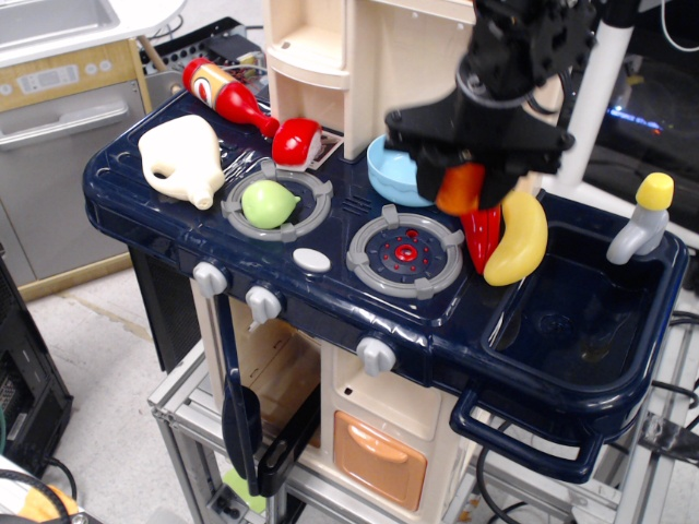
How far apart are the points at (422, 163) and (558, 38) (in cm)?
11.0
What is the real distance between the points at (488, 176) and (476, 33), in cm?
12.7
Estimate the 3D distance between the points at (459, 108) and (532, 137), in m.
0.05
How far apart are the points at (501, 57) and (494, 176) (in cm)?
10.6
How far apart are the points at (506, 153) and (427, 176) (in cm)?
4.6
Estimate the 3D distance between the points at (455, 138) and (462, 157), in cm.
2.7
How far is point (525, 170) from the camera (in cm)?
37.0
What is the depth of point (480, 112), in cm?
33.5
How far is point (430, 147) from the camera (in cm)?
37.4
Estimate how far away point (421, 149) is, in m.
0.37
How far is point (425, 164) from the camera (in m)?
0.38
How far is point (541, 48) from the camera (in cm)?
27.9
